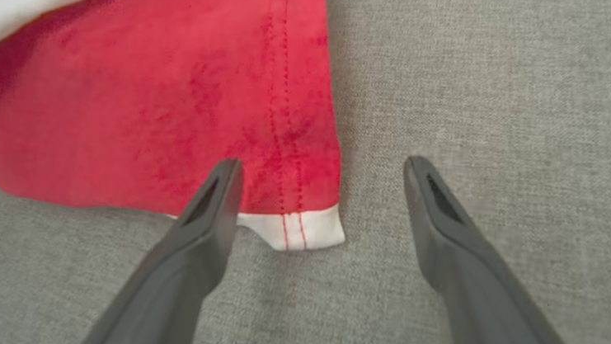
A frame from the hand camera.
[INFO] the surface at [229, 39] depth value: 0.129 m
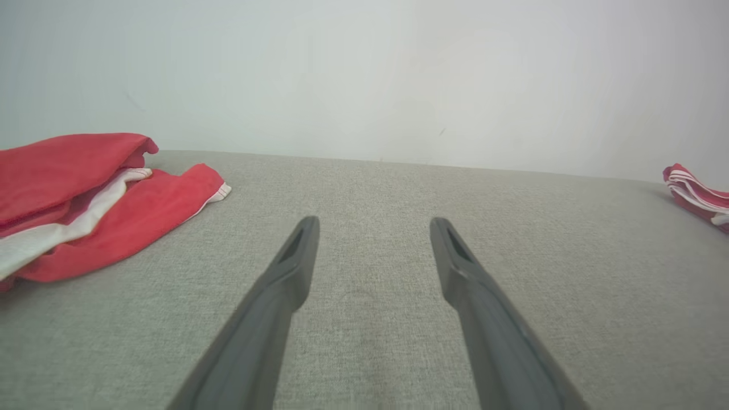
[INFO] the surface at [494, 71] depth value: 0.518 m
